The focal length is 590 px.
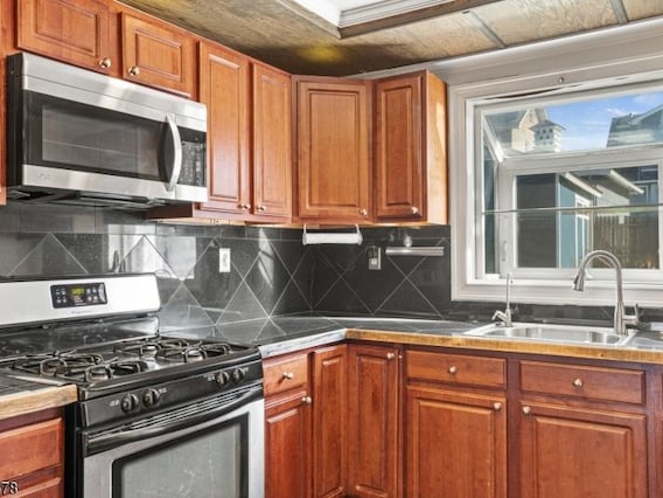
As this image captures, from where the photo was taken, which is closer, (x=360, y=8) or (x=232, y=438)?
(x=232, y=438)

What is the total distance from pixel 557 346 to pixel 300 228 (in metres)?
1.59

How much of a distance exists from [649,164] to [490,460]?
5.13 feet

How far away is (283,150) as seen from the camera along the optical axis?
2879 mm

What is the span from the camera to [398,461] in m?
2.64

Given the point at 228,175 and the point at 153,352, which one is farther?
the point at 228,175

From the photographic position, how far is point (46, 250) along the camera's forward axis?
2.20 meters

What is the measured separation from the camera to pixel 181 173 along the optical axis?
89.3 inches

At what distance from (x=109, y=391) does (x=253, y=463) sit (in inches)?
28.0

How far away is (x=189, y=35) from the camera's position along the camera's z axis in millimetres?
2389

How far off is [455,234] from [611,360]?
1135mm

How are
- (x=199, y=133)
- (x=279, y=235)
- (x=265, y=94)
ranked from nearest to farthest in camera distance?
(x=199, y=133) → (x=265, y=94) → (x=279, y=235)

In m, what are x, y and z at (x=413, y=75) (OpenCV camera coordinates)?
(0.41, -0.86, 2.94)

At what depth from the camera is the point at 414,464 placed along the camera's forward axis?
8.52 feet

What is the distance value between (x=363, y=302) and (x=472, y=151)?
3.38ft

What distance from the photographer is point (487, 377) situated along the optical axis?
243cm

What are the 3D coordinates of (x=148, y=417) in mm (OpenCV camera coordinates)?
(-540, 498, 1739)

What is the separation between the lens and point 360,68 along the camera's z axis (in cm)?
328

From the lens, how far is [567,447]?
7.42 ft

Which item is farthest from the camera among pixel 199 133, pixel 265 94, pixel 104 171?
pixel 265 94

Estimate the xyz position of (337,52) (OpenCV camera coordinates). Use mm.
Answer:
(33, -1001, 3000)

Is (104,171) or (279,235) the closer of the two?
(104,171)

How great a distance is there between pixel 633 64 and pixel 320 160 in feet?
4.99
